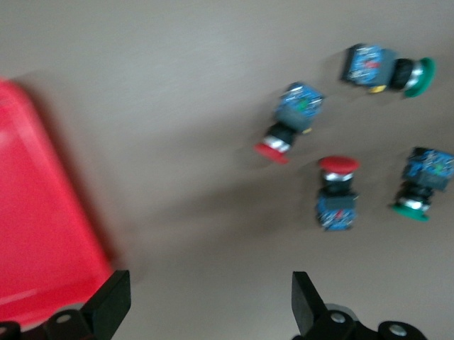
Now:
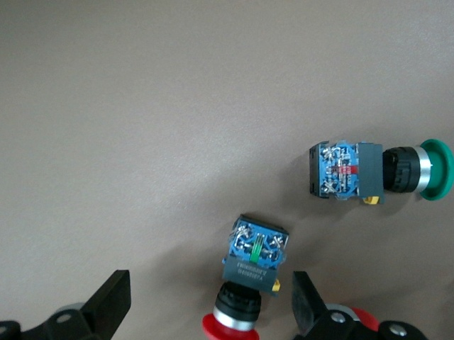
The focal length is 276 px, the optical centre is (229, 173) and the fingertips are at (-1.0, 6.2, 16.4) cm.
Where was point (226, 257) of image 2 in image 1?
[280, 106]
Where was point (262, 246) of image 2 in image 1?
[307, 102]
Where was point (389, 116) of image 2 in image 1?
[406, 36]
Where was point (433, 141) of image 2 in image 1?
[426, 59]
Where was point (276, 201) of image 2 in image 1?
[316, 80]
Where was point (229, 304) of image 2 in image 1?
[276, 135]
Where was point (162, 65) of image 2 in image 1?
out of view
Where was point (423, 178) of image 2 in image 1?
[412, 80]
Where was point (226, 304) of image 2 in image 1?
[274, 135]
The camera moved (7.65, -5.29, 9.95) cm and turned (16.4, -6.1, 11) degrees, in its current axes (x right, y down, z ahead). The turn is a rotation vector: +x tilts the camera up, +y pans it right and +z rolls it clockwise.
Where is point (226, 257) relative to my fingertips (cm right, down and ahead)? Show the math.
Match in image 1: (280, 106)
Lens distortion: small
Without the rotation = (280, 106) rotated by (-16.4, 6.1, -11) degrees = (303, 174)
Shift in y = 174 - 257 = -83 px
Pixels from centre = 174 - 173 = 1 px
Depth = (focal length * move down - pixels from centre * move ahead) / shift = (276 * (-5.29) - 1 * 9.95) / (-83) = (-1460.04 - 9.95) / (-83) = -1469.99 / (-83) = 17.7 cm
Right of the camera = (x - centre x) * depth / focal length = (226 - 229) * 17.7 / 276 = -0.2 cm
Down from the camera = (y - centre y) * depth / focal length = (257 - 173) * 17.7 / 276 = 5.4 cm
Offset = (right, down, depth) - fingertips = (-0.2, 5.4, 17.7) - (-1.0, 6.2, 16.4) = (0.8, -0.8, 1.3) cm
Would the fingertips close on that exact spot? maybe
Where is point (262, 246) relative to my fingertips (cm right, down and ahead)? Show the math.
Match in image 1: (307, 102)
Lens distortion: small
Without the rotation = (307, 102) rotated by (-16.4, 6.1, -11) degrees = (328, 165)
Shift in y = 165 - 246 = -81 px
Pixels from centre = 165 - 173 = -8 px
Depth = (focal length * move down - pixels from centre * move ahead) / shift = (276 * (-5.29) - (-8) * 9.95) / (-81) = (-1460.04 - (-79.6)) / (-81) = -1380.44 / (-81) = 17.0 cm
Right of the camera = (x - centre x) * depth / focal length = (262 - 229) * 17.0 / 276 = 2.0 cm
Down from the camera = (y - centre y) * depth / focal length = (246 - 173) * 17.0 / 276 = 4.5 cm
Offset = (right, down, depth) - fingertips = (2.0, 4.5, 17.0) - (-1.0, 6.2, 16.4) = (3.0, -1.7, 0.6) cm
Would the fingertips close on that exact spot? maybe
